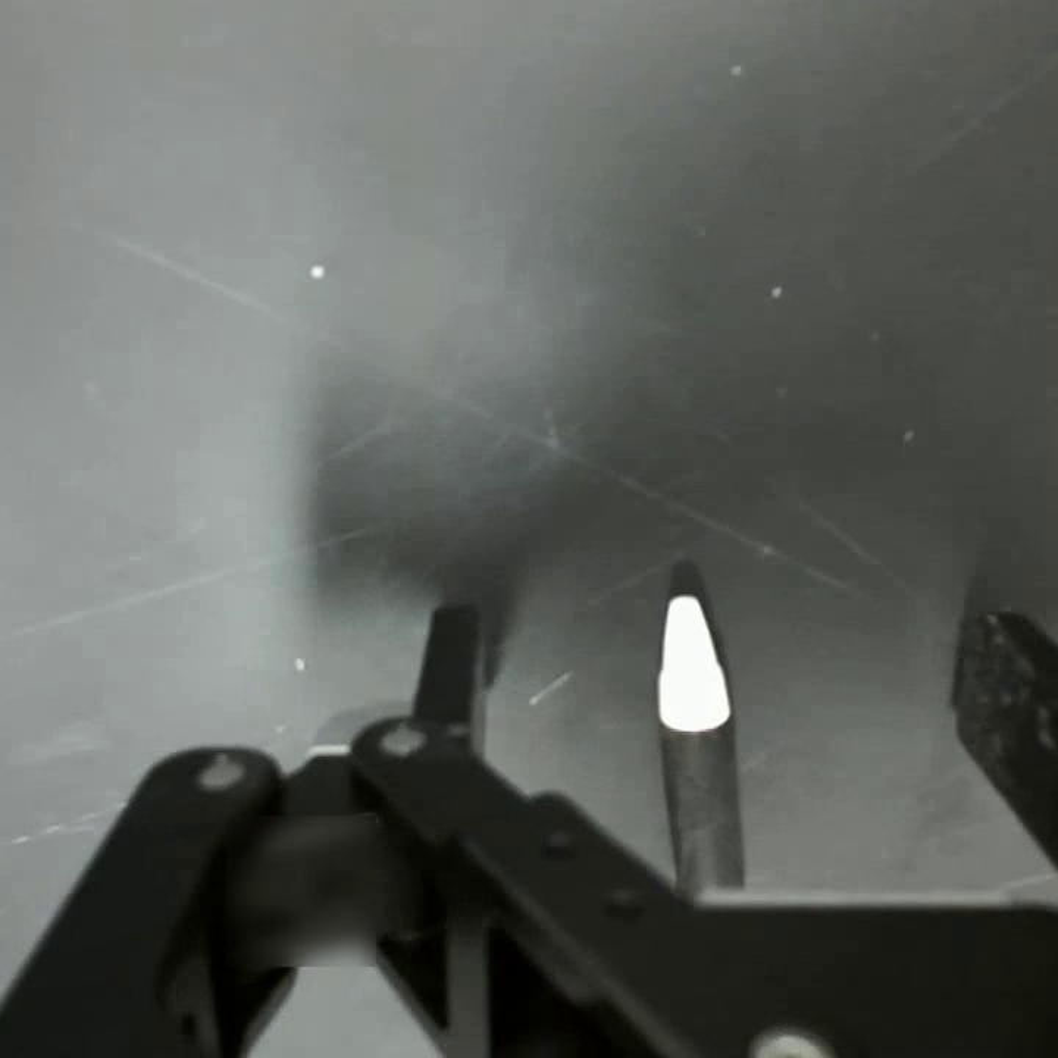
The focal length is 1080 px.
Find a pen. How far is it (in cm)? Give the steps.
Pixel: (700, 764)
Opposite edges: (660, 731), (733, 726)
Size in the image = √((733 - 660)² + (731 - 726)²) = 73 px
Physical size ≈ 1.2 cm
Depth = focal length · physical size / size in the image = 1080 · 1.2 / 73 = 17.8 cm
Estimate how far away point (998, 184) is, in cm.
14.9
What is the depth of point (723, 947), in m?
0.079
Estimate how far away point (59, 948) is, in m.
0.087
